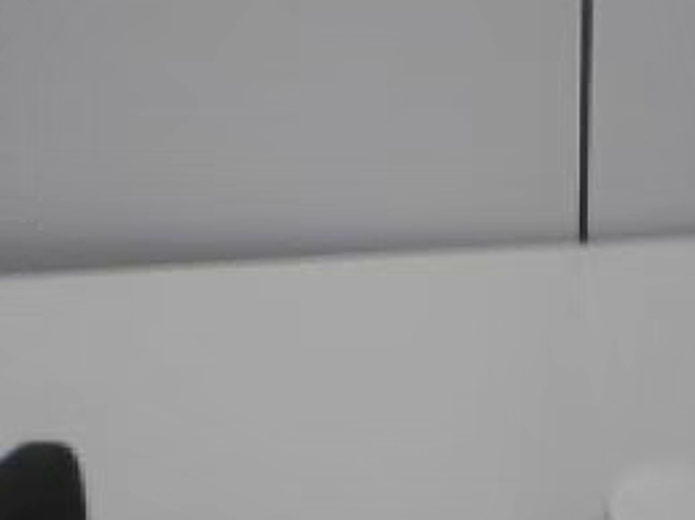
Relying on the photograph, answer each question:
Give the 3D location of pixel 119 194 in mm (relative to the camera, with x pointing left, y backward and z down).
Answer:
(128, -761, -38)

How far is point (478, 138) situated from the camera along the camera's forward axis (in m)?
0.725

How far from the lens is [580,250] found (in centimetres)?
70.7

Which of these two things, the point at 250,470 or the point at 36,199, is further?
the point at 36,199

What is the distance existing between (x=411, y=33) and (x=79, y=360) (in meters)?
0.237

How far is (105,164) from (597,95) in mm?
276

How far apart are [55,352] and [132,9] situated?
0.180 meters

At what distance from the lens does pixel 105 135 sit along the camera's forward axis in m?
0.740

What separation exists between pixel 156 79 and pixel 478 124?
176 mm

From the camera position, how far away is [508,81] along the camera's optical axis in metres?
0.704

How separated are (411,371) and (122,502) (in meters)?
0.144

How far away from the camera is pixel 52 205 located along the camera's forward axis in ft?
2.522

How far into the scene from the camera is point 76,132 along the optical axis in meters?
0.741

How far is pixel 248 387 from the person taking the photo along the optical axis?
64.3cm

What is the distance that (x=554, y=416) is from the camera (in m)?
0.599

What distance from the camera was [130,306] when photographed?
0.711m

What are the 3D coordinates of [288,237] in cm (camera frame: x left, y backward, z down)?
(3.4, -76.9, -1.3)

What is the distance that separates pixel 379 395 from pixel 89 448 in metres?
0.132

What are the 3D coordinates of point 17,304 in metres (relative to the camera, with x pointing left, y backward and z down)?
(0.173, -0.726, 0.022)
